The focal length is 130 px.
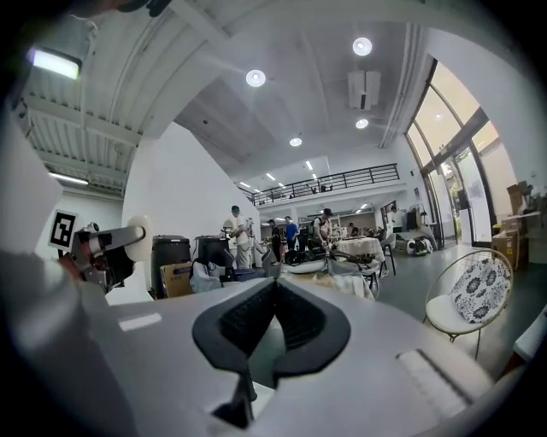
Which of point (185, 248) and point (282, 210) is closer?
point (185, 248)

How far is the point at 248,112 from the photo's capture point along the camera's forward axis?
4451 mm

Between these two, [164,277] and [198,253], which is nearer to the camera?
[164,277]

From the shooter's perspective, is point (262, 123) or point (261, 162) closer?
point (262, 123)

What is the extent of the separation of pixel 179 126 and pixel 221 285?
3.452 metres

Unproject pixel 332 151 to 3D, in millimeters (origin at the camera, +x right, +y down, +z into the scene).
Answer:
(2679, -3095, 5606)

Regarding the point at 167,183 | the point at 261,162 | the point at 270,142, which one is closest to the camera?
the point at 167,183

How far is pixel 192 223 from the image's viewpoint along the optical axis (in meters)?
2.380

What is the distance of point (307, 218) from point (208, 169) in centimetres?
563.2

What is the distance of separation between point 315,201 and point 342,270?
5.176 meters

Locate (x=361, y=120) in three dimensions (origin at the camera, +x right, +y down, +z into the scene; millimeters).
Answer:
(3189, -3545, 3657)

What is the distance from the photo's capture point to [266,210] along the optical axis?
21.669ft

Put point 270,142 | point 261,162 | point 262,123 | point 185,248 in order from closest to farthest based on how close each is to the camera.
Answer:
point 185,248, point 262,123, point 270,142, point 261,162

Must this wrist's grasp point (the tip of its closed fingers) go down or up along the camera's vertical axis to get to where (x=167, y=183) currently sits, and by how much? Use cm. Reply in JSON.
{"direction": "up", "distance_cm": 64.0}

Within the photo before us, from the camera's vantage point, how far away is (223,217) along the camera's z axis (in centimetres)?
329.6

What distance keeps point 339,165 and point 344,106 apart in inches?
104.67

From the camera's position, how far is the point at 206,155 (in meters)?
2.995

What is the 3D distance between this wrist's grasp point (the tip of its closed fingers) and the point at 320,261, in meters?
0.945

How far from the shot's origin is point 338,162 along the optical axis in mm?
5717

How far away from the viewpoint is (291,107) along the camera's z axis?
14.035ft

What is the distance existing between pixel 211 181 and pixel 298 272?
10.148 feet

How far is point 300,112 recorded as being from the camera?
4429 mm

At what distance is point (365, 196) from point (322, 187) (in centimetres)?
200.2

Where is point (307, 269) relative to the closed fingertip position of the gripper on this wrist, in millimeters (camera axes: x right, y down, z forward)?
(246, 373, 846)

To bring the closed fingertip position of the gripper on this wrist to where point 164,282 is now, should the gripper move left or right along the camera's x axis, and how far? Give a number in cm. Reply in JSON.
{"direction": "left", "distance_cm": 132.7}

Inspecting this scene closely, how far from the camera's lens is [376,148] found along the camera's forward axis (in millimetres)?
4831

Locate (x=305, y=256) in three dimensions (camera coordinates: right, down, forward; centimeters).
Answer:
(24.9, 35.9, 107.1)
